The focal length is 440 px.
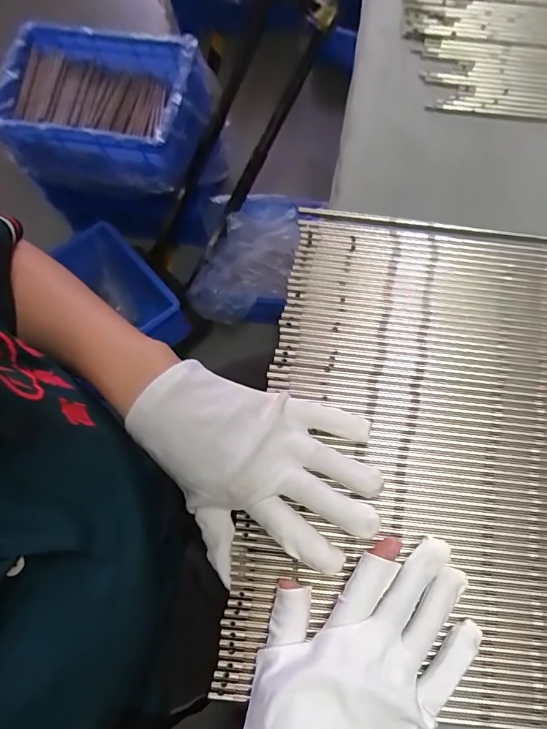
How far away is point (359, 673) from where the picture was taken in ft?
0.666

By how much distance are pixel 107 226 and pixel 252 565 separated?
3.306 ft

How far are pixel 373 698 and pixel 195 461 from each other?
6.60 inches

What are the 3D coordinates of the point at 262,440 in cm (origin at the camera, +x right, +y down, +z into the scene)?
(-0.4, 5.3, 27.8)

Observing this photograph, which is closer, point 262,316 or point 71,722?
point 71,722

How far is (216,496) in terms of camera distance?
0.271 meters

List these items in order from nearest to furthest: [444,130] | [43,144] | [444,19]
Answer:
1. [444,130]
2. [444,19]
3. [43,144]

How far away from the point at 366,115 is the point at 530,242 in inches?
7.00

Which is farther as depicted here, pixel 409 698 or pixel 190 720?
pixel 190 720

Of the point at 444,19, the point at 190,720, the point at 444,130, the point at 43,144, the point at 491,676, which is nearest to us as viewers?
the point at 491,676

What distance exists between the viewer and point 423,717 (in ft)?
0.648

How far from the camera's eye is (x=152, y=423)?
27.5 centimetres

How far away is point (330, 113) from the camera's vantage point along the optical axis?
141.9cm

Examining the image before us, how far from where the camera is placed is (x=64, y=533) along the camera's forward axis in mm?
223

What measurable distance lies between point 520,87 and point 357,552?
1.436 feet

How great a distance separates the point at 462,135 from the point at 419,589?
1.262 feet

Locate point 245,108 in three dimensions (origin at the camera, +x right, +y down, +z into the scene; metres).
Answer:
(-0.052, -0.736, 1.560)

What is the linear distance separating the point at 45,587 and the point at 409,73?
500 millimetres

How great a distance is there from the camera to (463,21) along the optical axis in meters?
0.451

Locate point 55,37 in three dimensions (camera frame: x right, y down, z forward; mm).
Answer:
(-443, -669, 1213)

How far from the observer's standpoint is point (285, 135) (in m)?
1.517

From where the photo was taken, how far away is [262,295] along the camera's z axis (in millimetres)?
1110

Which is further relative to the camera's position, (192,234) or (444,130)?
(192,234)
